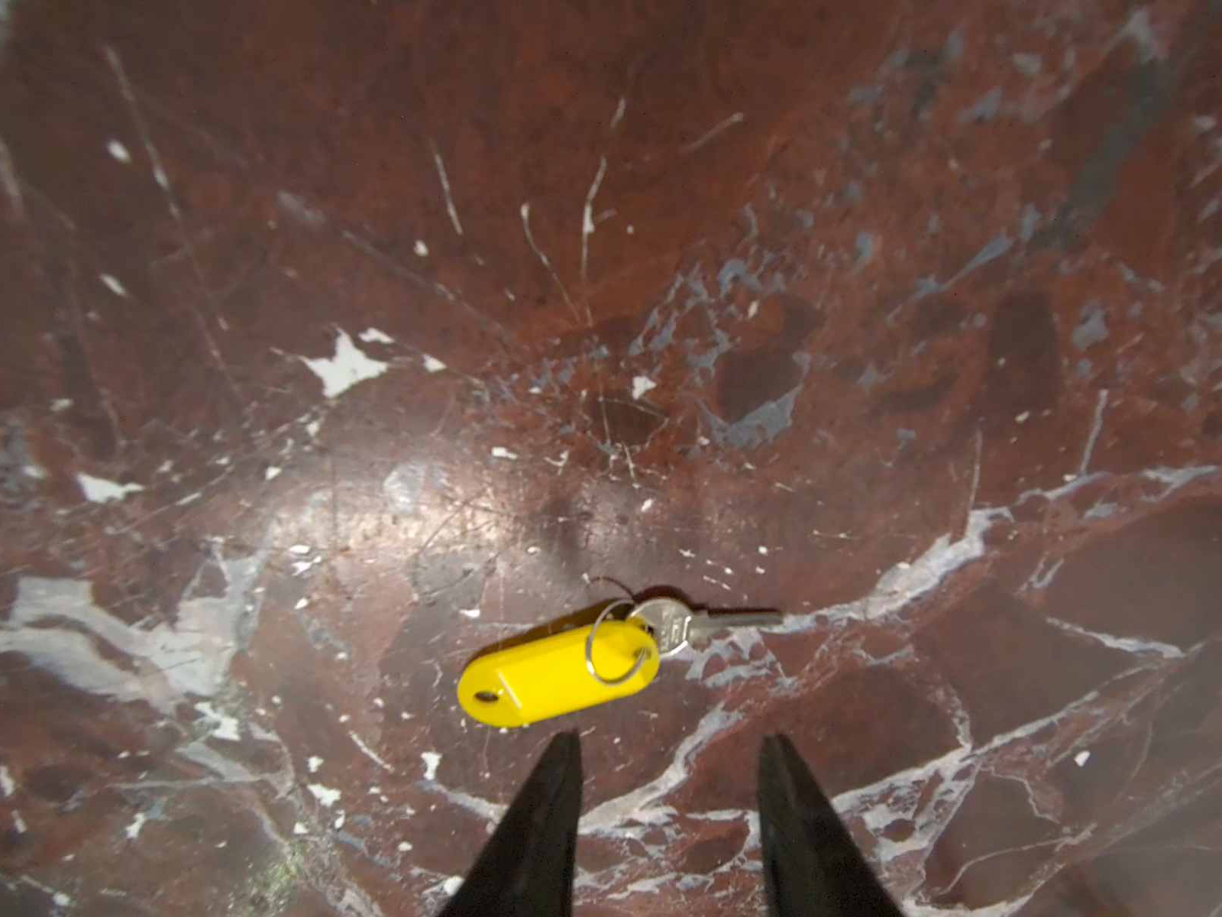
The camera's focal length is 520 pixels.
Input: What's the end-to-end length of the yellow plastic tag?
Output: 48 mm
